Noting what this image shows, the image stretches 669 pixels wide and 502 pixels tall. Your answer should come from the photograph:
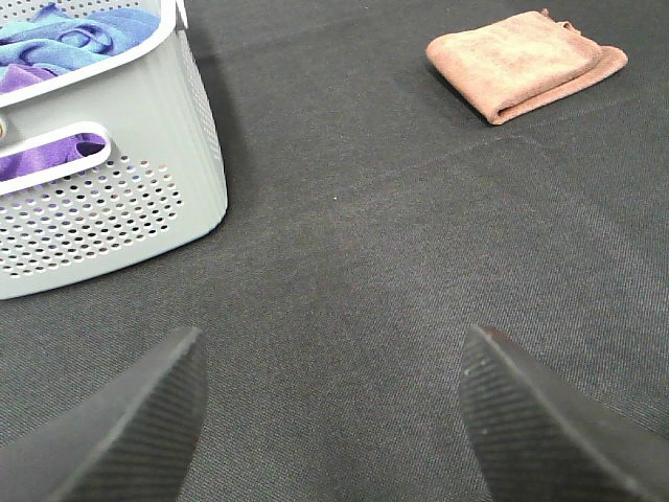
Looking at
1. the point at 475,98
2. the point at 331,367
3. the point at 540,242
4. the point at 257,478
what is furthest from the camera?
the point at 475,98

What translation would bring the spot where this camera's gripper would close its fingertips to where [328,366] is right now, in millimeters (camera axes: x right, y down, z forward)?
(-3, 71, 261)

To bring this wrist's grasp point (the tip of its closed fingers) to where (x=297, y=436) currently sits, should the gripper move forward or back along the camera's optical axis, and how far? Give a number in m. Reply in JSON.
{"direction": "forward", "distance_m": 0.232}

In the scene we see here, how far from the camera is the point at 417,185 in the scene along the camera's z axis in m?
0.49

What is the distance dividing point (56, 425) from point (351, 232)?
1.276 feet

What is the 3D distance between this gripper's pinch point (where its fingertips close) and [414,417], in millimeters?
258

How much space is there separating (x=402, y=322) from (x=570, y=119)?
11.38 inches

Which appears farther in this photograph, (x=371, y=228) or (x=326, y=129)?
(x=326, y=129)

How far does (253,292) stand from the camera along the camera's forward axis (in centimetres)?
43.0

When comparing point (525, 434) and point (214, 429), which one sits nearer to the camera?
point (525, 434)

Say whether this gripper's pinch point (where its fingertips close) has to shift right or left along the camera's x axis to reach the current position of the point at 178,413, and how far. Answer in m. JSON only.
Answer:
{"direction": "left", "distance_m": 0.030}

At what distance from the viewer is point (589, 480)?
68mm

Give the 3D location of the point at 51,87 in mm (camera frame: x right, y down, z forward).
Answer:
(-172, -86, 319)

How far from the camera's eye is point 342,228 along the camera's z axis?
465mm

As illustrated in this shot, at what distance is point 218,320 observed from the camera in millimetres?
416

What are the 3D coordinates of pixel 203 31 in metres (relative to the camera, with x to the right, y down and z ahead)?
(-0.176, -0.266, 0.706)

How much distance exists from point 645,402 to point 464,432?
0.399 feet

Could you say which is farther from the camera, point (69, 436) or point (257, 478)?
point (257, 478)

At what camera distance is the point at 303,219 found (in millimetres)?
476

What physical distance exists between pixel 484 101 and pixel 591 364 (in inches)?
10.90

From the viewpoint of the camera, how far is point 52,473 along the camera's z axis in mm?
64

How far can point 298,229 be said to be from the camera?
0.47m

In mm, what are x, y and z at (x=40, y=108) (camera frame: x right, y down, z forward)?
(-183, -75, 326)

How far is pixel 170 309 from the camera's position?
0.43m

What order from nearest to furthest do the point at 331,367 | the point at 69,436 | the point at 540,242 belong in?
the point at 69,436
the point at 331,367
the point at 540,242

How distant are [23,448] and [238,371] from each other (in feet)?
1.07

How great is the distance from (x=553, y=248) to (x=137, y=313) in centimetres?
34.8
